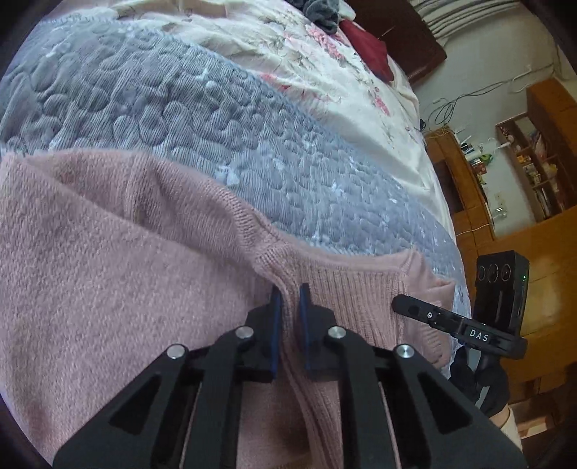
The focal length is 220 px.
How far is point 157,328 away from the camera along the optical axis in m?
0.08

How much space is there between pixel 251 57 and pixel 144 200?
0.654ft

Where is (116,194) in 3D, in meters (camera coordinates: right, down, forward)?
(-0.084, -0.021, 0.082)

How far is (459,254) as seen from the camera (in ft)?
2.12

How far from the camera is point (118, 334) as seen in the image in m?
0.06

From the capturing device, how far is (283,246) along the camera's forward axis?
0.12 metres

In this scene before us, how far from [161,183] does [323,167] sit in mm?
187

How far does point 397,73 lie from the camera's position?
869 millimetres

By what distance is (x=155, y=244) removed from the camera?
0.299 ft

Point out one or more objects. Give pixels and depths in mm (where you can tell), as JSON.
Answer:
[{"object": "grey quilted blanket", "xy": [202, 118], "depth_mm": 138}, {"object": "pale wall", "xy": [480, 54]}, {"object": "floral sheet", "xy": [324, 65], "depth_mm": 356}]

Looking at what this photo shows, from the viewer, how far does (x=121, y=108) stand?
3.55 inches

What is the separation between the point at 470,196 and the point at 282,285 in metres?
2.01

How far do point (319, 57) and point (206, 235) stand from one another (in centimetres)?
46.6

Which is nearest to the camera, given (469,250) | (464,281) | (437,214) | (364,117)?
(364,117)

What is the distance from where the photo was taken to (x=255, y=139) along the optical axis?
0.18 m

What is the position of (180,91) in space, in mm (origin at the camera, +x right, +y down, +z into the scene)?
(-79, -105, 120)

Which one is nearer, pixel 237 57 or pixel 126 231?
pixel 126 231

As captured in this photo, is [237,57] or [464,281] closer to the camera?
[237,57]
